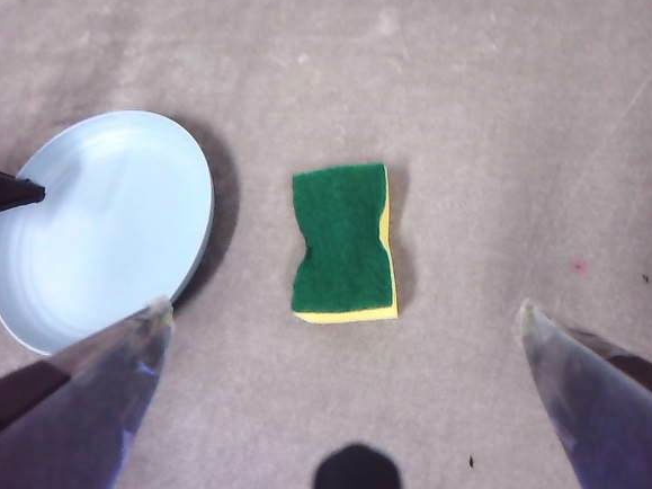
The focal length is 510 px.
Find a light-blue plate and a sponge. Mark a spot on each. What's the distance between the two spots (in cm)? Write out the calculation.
Light-blue plate: pixel (113, 241), depth ≈ 41.2 cm
Sponge: pixel (346, 277), depth ≈ 32.1 cm
Difference across the image ≈ 19.0 cm
Depth difference = 41.2 - 32.1 = 9.1 cm
Distance = sqrt(difference across the image^2 + depth difference^2) = sqrt(19.0^2 + 9.1^2) = 21.1 cm
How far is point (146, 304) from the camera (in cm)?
38.0
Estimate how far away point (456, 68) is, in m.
0.39
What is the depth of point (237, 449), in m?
0.33
